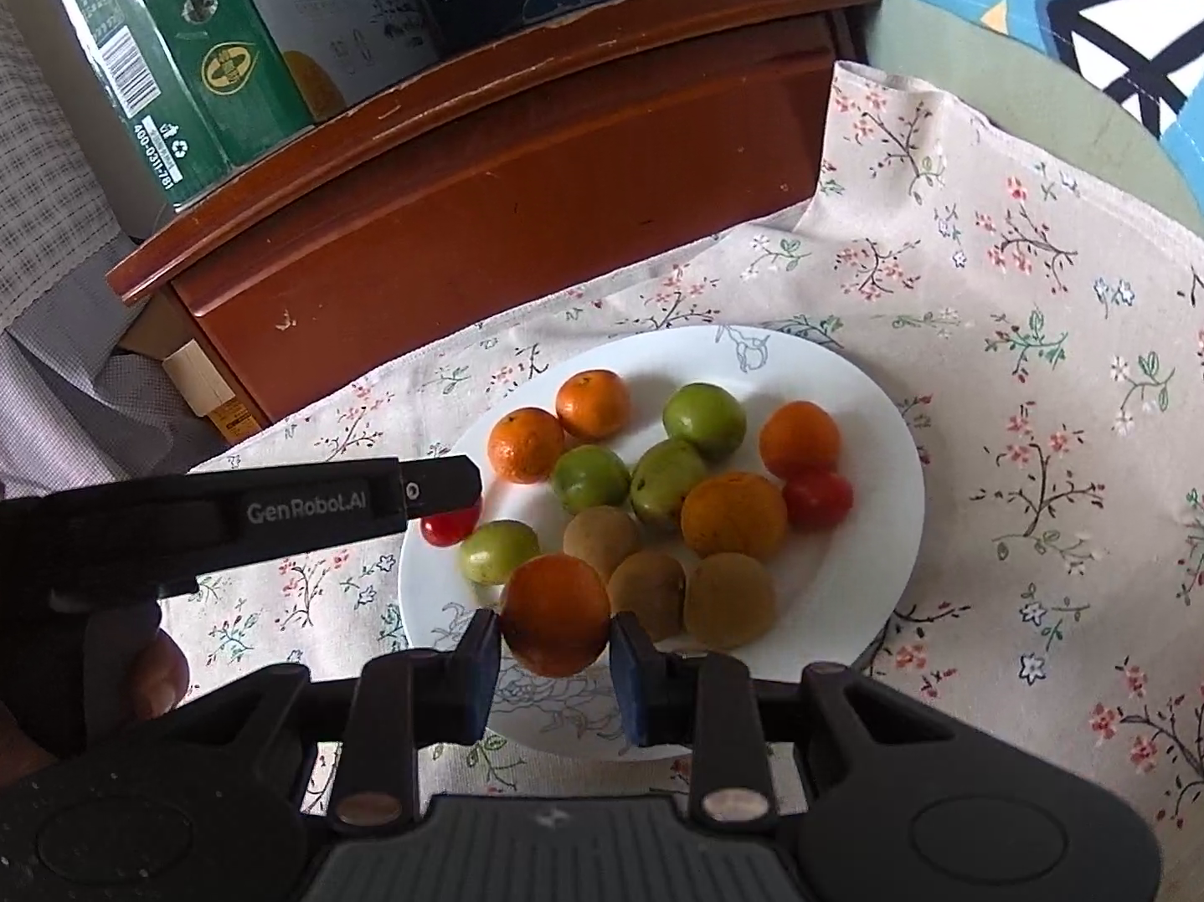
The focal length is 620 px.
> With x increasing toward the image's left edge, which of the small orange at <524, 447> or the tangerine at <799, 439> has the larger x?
the small orange
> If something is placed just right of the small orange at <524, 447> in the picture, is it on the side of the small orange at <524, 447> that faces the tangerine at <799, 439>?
yes
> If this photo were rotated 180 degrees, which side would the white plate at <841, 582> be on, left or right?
left
